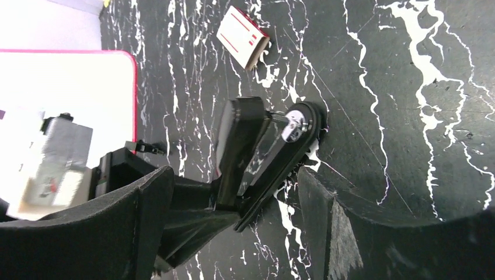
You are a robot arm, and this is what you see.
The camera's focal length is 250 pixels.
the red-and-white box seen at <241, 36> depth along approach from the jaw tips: 17.7 cm
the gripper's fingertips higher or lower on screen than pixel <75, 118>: lower
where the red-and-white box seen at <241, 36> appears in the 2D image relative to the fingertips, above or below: above
